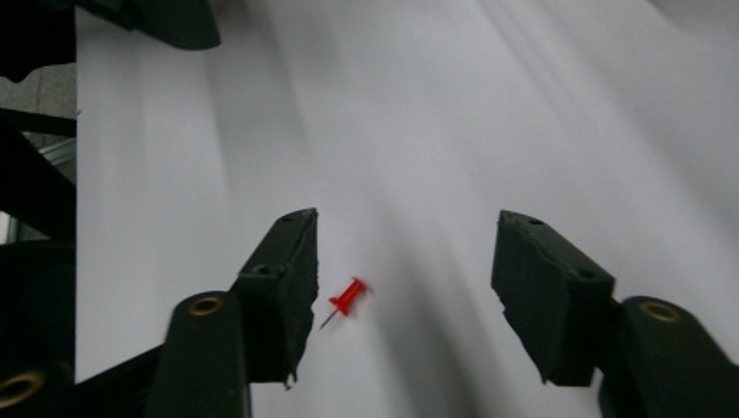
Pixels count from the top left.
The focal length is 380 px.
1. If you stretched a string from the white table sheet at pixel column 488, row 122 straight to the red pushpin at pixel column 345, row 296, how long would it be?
9.3 cm
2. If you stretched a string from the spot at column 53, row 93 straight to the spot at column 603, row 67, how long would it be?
153.0 cm
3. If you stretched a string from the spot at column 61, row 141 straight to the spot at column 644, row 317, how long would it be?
135.1 cm
